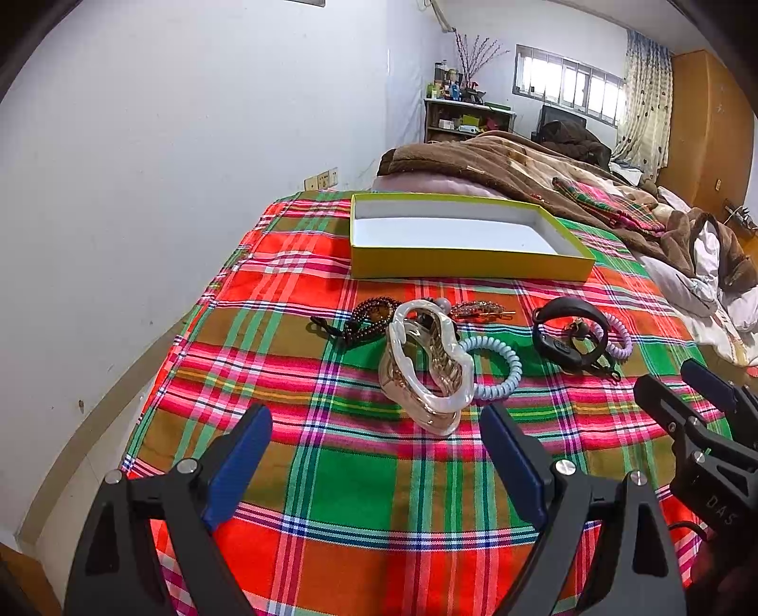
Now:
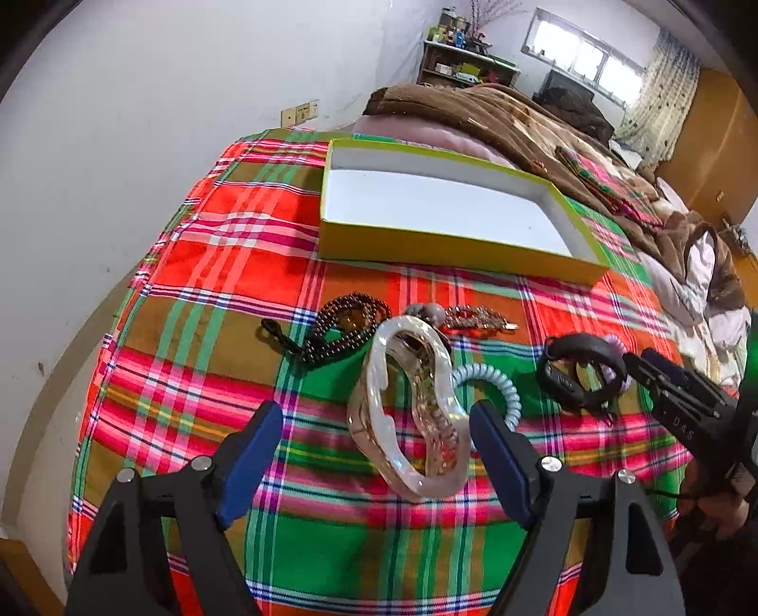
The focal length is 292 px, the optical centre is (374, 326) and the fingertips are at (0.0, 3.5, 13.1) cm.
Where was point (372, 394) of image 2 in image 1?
[394, 344]
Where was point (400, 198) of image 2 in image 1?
[413, 235]
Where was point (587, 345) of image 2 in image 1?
[570, 304]
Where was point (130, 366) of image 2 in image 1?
[200, 354]
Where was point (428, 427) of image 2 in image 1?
[443, 379]
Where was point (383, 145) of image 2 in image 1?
[397, 196]
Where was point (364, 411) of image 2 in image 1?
[390, 365]
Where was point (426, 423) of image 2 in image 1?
[440, 377]
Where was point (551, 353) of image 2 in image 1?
[540, 317]
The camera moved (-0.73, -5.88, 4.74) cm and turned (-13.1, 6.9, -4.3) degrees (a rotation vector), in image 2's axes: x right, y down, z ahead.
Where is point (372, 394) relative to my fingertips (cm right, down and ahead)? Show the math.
Match in image 1: (394, 344)
Lens distortion: small
Corrected for the turn = (394, 344) rotated by (13.1, -6.9, 4.3) degrees = (360, 277)
Parallax in y = 277 − 394 = -117 px
Pixels from centre = 277 − 326 = -49 px
Depth = (focal length × move down − pixels from centre × move ahead) ÷ parallax = (292 × (-5.88) − (-49) × 4.74) ÷ (-117) = (-1716.96 − (-232.26)) ÷ (-117) = -1484.7 ÷ (-117) = 12.7 cm
Right of the camera = (x − centre x) × depth ÷ focal length = (372 − 374) × 12.7 ÷ 292 = -0.1 cm
Down from the camera = (y − centre y) × depth ÷ focal length = (394 − 326) × 12.7 ÷ 292 = 3.0 cm
Offset = (right, down, depth) − fingertips = (-0.1, 3.0, 12.7) − (0.0, 3.5, 13.1) = (-0.1, -0.5, -0.4) cm
Between the fingers? yes
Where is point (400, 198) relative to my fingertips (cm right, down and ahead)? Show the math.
Match in image 1: (413, 235)
Lens distortion: too large to triangulate
Depth by eye ≈ 25.8 cm
Right of the camera ≈ 2.5 cm
Down from the camera ≈ -12.1 cm
Offset = (right, down, depth) − fingertips = (2.5, -12.1, 25.8) − (0.0, 3.5, 13.1) = (2.5, -15.6, 12.7) cm
Between the fingers? no
